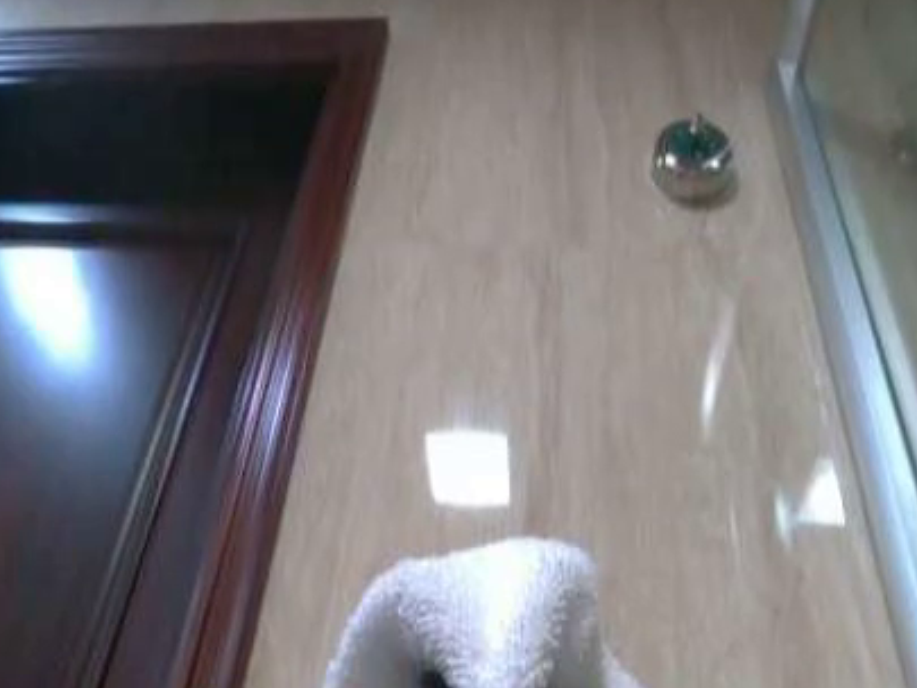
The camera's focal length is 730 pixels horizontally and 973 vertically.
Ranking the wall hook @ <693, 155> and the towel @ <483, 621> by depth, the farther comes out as the wall hook.
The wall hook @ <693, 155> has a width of 0.094 metres.
